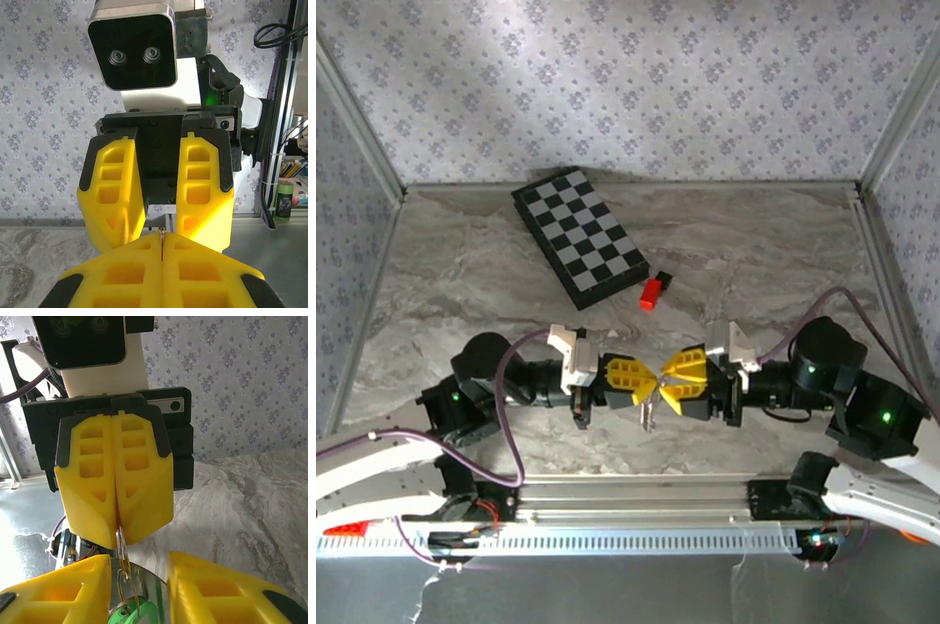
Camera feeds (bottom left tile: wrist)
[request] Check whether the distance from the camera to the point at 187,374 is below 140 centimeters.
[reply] yes
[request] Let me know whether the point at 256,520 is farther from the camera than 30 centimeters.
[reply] yes
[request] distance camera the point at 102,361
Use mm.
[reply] about 134 millimeters
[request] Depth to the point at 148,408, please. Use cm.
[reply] about 13.1 centimeters
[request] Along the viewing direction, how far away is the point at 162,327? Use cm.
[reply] about 63.1 centimeters
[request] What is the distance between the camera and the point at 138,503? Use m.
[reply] about 0.092 meters
